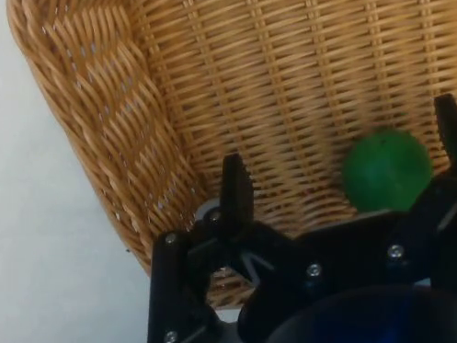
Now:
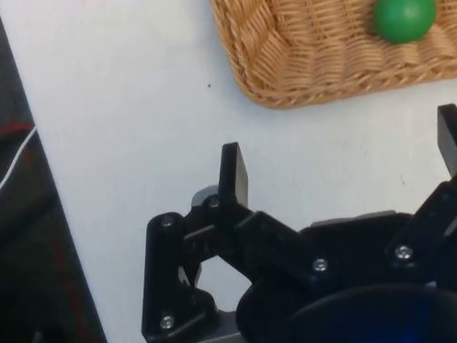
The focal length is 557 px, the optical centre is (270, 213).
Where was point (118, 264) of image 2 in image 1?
out of view
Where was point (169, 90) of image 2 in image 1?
[76, 259]
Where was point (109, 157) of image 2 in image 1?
[14, 336]
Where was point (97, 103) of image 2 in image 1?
out of view
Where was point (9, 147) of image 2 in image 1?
out of view
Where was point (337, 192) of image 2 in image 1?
out of view
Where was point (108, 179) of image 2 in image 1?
out of view
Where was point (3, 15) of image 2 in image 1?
out of view
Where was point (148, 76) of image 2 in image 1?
[44, 245]
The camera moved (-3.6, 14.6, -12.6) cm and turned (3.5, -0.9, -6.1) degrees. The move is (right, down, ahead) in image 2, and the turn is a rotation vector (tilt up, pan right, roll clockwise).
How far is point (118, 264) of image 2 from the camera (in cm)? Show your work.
Same point in image 1: out of view, so can't triangulate
Depth ≈ 58.0 cm
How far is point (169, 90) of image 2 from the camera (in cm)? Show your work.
Same point in image 1: (76, 259)
Lens distortion: small
Without the rotation = (76, 259) rotated by (-3.5, 0.9, 6.1) degrees = (79, 273)
Disparity in y = 273 - 90 = 183 px
Pixels from centre = 273 - 213 = 60 px
Depth = (focal length · move down - pixels from centre · move ahead) / disparity = (557 · 14.6 - 60 · (-12.6)) / 183 = (8132.2 - (-756)) / 183 = 8888.2 / 183 = 48.6 cm
